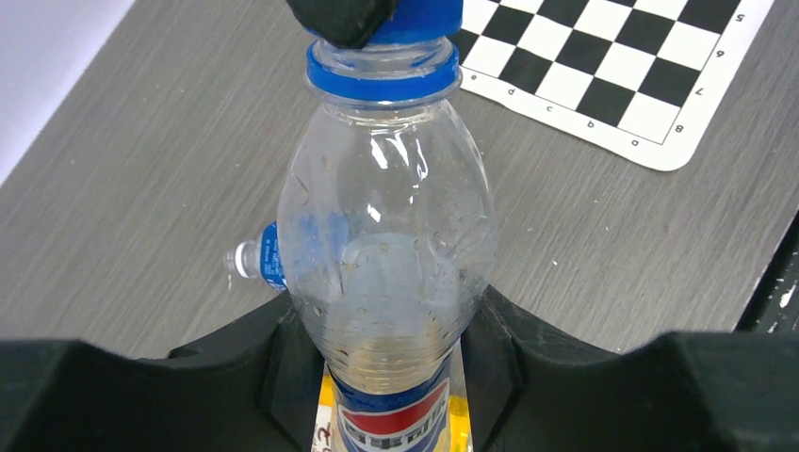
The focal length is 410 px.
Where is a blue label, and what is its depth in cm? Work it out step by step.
Position in the image: (395, 423)
Edge pixels: (338, 415), (447, 402)
Size in the image = sqrt((447 - 338)^2 + (415 - 402)^2) = 110 px
Real size: about 3.5 cm
Distance from the camera = focal length * real size / size in the image = 410 * 3.5 / 110 = 13.0 cm
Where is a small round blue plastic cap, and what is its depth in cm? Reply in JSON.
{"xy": [425, 19], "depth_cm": 6.6}
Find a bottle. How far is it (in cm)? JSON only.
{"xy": [386, 221], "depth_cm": 8.3}
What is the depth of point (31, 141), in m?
0.49
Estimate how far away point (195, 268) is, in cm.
39.7
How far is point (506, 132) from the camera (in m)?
0.36
